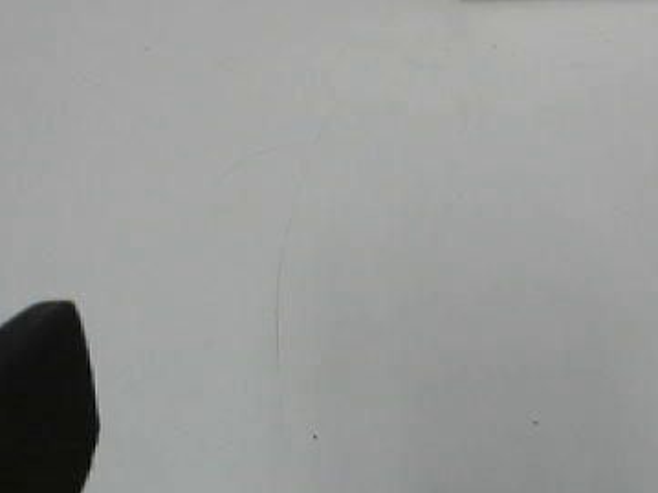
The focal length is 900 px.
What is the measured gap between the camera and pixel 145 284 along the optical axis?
16.81 inches

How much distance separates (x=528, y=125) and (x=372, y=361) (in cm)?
15.6

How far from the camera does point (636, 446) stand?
36.1 centimetres

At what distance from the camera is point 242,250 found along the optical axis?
1.423ft

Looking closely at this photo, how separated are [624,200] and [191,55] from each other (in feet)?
0.829

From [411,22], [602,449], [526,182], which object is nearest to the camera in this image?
[602,449]

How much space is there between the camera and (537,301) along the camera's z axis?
40.2cm

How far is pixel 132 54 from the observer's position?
1.707 ft

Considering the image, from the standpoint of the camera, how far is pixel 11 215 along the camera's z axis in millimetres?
459

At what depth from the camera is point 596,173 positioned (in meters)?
0.439

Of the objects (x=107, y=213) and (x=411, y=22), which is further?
(x=411, y=22)

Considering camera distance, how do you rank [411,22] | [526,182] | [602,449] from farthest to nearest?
[411,22] > [526,182] > [602,449]

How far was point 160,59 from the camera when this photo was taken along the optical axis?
51.5 centimetres

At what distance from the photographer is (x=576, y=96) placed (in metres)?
0.469

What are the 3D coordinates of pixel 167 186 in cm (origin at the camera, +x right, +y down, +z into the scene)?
(-8.0, -3.1, 46.1)

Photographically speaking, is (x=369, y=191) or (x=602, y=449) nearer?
(x=602, y=449)

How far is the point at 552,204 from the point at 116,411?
0.217m

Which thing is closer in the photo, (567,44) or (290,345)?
(290,345)

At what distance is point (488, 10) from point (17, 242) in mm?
283

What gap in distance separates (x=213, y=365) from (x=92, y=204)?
114mm

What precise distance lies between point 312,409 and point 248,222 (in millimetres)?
103

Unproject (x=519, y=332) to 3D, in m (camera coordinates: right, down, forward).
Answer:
(0.083, 0.037, 0.394)

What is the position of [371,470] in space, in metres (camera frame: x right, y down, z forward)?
(0.017, 0.087, 0.367)
